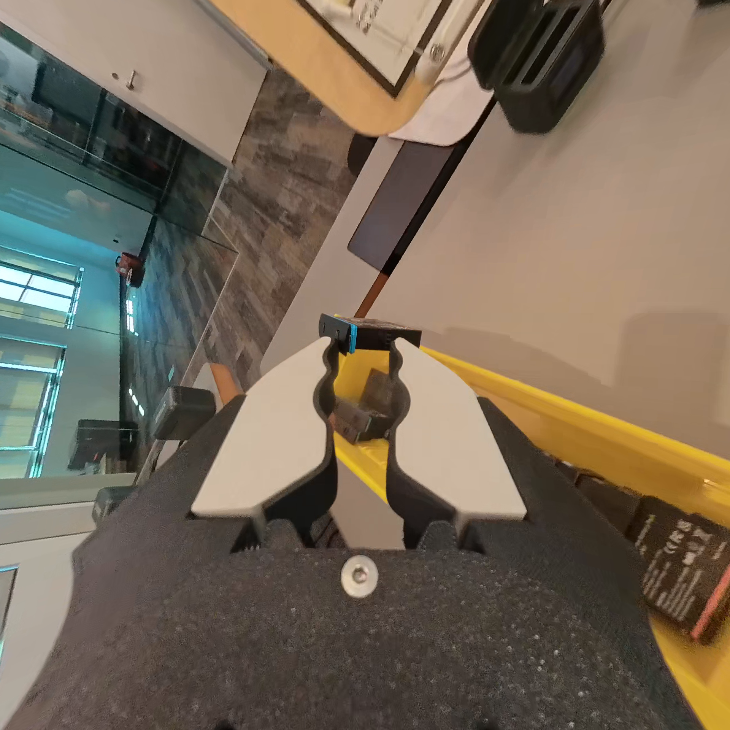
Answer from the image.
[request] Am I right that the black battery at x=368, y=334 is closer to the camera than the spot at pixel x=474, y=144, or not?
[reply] Yes
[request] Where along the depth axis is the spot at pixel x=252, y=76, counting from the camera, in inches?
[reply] 115.5in or so.
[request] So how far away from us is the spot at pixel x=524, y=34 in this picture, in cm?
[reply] It's roughly 26.1cm from the lens.
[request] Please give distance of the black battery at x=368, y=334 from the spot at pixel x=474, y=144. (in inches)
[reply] Around 12.7in.
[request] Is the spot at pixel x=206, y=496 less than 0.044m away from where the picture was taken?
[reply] No
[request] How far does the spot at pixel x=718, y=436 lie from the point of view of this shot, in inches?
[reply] It's roughly 7.0in from the lens.
